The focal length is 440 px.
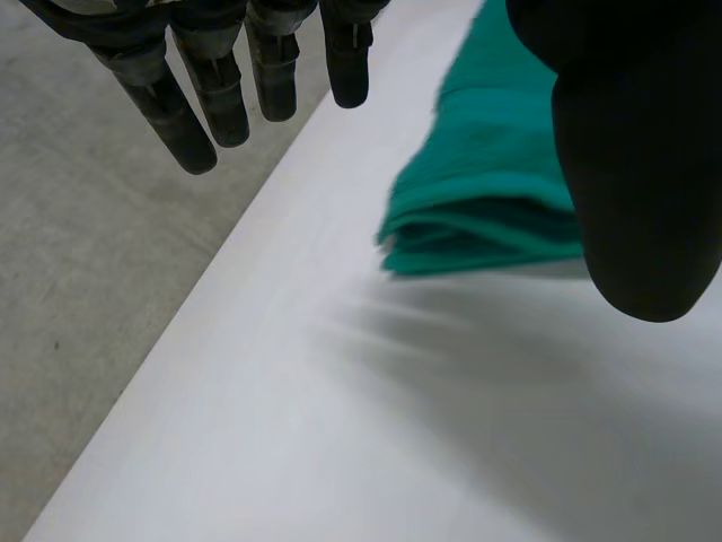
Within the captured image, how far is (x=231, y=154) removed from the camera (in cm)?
66.1

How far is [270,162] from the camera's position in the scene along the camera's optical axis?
69.7 centimetres

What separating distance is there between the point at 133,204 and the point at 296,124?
0.282 meters

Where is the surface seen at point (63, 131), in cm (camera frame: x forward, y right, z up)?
(53.4, -36.3, 17.4)

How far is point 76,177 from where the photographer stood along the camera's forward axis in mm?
545

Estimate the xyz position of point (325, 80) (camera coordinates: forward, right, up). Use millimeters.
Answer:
(749, -62, 329)

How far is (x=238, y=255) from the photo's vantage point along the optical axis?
571 mm

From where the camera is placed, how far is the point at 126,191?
58.0 cm

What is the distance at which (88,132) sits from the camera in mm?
550

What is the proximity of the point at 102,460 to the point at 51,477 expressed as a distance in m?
0.131

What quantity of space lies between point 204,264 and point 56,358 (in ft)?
0.710

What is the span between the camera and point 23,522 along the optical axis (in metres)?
0.539

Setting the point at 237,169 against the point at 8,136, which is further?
the point at 237,169

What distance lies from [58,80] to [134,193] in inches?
5.99

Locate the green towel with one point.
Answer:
[485, 192]

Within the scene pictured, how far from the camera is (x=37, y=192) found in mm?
523
